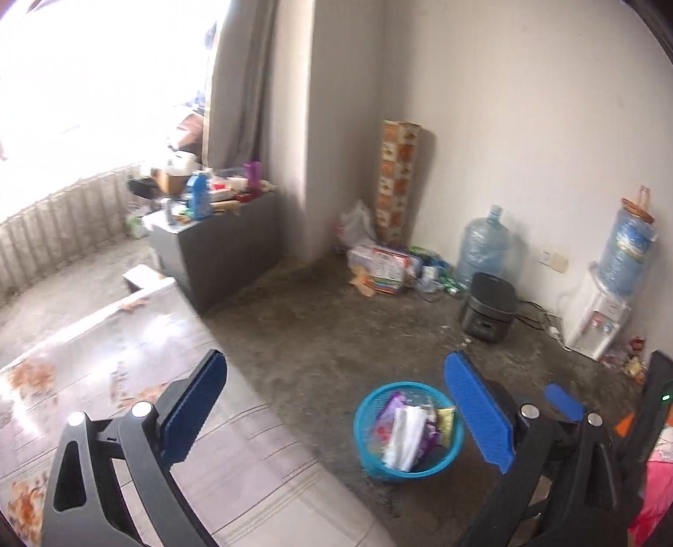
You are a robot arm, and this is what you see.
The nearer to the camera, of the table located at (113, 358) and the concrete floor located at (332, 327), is the table.
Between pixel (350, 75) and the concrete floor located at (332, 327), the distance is 1253 millimetres.
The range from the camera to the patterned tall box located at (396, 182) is 1352 millimetres.
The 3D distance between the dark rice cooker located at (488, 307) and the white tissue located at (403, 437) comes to 661 millimetres.
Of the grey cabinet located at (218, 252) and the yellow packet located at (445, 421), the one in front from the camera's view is the yellow packet.
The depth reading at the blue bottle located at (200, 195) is 895 millimetres.
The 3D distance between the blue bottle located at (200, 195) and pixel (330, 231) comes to 776 millimetres.
